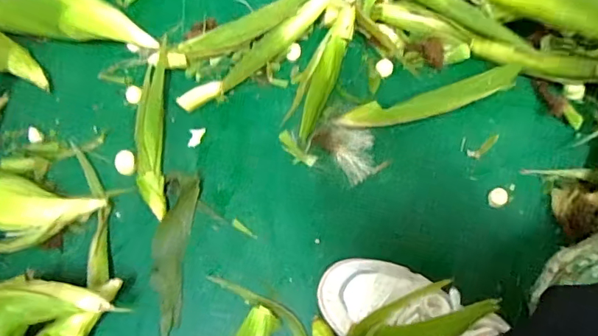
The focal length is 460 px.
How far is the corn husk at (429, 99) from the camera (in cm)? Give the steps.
Edges: (336, 124), (519, 73)
Physical size ≈ 25.2 cm
Apparent size = √((519 − 336)² + (124 − 73)²) = 190 px
Distance = focal length × physical size / apparent size = 460 × 25.2 / 190 = 61.0 cm
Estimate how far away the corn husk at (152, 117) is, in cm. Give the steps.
Edges: (159, 47), (160, 220)
Physical size ≈ 22.5 cm
Apparent size = √((160 − 159)² + (220 − 47)²) = 173 px
Distance = focal length × physical size / apparent size = 460 × 22.5 / 173 = 59.8 cm
